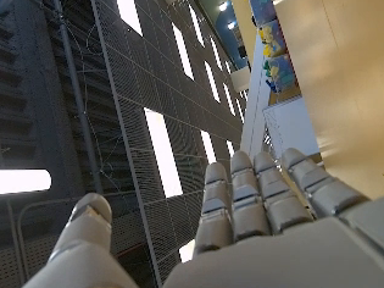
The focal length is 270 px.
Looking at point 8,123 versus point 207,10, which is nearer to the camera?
point 8,123

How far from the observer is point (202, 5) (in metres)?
6.36

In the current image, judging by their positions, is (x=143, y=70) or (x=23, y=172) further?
(x=143, y=70)

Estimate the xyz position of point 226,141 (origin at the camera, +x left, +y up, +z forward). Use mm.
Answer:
(-758, 46, 6269)

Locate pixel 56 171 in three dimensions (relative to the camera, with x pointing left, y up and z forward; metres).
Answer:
(1.648, -0.309, 3.163)

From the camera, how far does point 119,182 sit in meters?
3.63

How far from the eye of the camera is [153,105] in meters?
4.05

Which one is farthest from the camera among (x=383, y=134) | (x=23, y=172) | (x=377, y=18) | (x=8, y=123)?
(x=8, y=123)

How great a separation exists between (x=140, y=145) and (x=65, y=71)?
1496 millimetres

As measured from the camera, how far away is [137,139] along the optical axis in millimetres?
3404

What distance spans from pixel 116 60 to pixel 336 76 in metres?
3.25

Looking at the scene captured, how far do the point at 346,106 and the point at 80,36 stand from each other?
411.4 centimetres

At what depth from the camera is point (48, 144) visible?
10.684 feet

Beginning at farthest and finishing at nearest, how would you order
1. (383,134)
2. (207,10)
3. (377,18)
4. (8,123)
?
1. (207,10)
2. (8,123)
3. (383,134)
4. (377,18)

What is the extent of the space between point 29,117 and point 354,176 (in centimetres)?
364.8

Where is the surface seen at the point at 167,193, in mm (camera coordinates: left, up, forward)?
(352, -643, 3735)

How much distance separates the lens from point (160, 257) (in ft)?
10.24

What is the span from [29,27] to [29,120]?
1144 mm

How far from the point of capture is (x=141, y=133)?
3.56m

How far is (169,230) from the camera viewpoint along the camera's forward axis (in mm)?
3502

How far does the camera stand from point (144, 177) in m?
3.31

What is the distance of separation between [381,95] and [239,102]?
6058 mm
